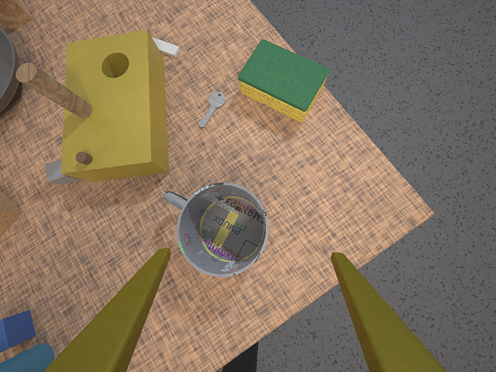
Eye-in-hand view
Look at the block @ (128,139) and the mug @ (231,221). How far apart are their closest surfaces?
roughly 0.04 metres
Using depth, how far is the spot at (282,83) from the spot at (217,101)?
roughly 0.09 metres
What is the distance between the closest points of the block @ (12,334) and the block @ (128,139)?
roughly 0.16 metres
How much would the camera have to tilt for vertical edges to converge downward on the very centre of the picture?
roughly 12°
